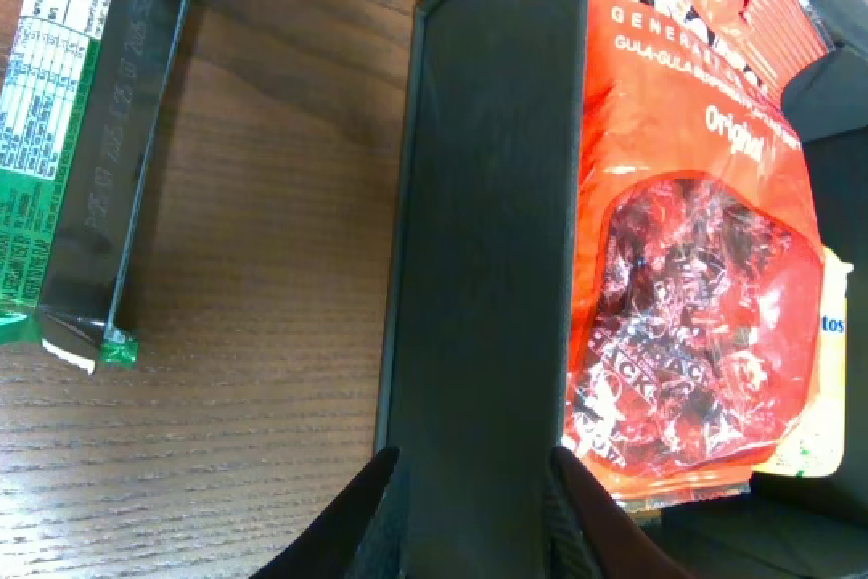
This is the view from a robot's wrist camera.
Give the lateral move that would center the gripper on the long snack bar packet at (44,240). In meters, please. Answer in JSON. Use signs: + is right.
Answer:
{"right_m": -0.09}
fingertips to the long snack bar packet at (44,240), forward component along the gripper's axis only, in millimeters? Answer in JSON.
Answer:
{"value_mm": 32}
